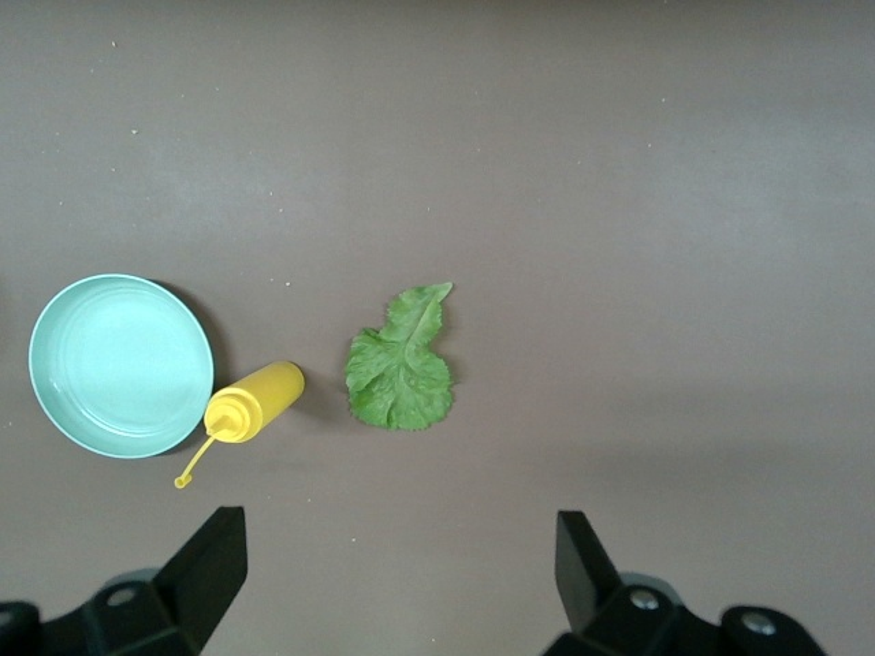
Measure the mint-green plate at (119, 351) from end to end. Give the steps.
Real size: about 19.6 cm
Edges: (120, 275), (120, 457)
Apparent size = 457 - 275 = 182 px
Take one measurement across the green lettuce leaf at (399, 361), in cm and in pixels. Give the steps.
Real size: about 14.2 cm
Edges: (399, 295), (399, 428)
Apparent size = 428 - 295 = 133 px
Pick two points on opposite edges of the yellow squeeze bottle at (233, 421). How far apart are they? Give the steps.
Real size: about 4.5 cm
Edges: (214, 395), (246, 439)
Apparent size = sqrt((246 - 214)^2 + (439 - 395)^2) = 54 px
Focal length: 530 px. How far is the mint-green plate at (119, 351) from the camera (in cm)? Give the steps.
Depth = focal length * real size / apparent size = 530 * 19.6 / 182 = 57.1 cm
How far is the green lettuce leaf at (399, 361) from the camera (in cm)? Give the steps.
Depth = focal length * real size / apparent size = 530 * 14.2 / 133 = 56.6 cm
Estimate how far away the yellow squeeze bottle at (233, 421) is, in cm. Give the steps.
Depth = focal length * real size / apparent size = 530 * 4.5 / 54 = 44.2 cm
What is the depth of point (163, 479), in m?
0.594
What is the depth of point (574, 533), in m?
0.132
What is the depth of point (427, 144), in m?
0.539
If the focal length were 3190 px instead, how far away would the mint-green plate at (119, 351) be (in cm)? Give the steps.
Depth = focal length * real size / apparent size = 3190 * 19.6 / 182 = 343.5 cm
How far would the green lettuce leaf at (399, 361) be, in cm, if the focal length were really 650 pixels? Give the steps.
Depth = focal length * real size / apparent size = 650 * 14.2 / 133 = 69.4 cm
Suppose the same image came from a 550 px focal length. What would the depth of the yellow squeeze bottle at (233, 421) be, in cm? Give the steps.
Depth = focal length * real size / apparent size = 550 * 4.5 / 54 = 45.8 cm
